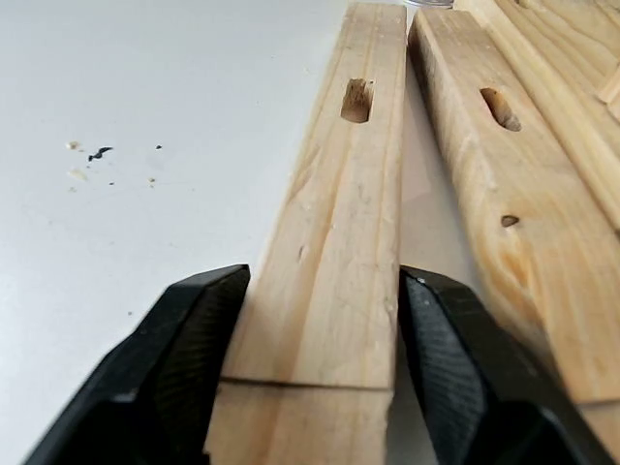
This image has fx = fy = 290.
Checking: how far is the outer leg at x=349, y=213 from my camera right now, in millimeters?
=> around 92mm
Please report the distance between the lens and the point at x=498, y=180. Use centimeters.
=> around 9.3cm
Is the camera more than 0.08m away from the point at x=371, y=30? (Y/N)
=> Y
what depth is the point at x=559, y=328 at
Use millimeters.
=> around 67mm
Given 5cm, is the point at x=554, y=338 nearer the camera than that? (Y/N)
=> N
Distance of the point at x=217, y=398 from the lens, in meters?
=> around 0.066m
